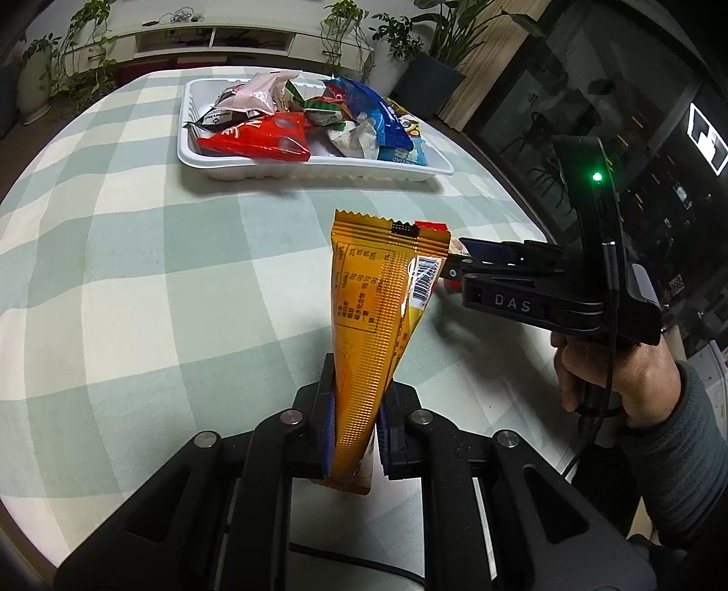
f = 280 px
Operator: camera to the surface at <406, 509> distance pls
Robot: Approximately 10.2 cm
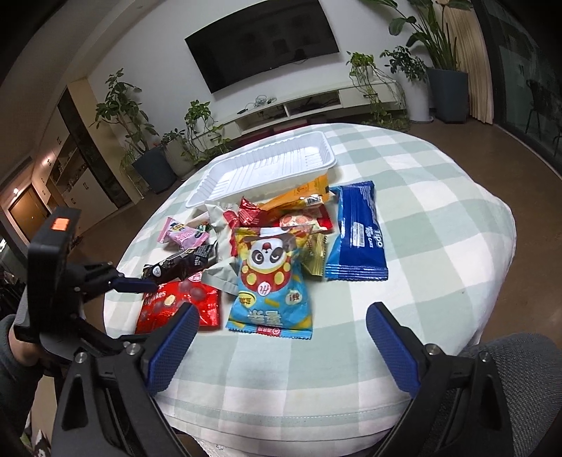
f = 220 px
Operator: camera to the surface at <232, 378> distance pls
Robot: Approximately 15.2 cm
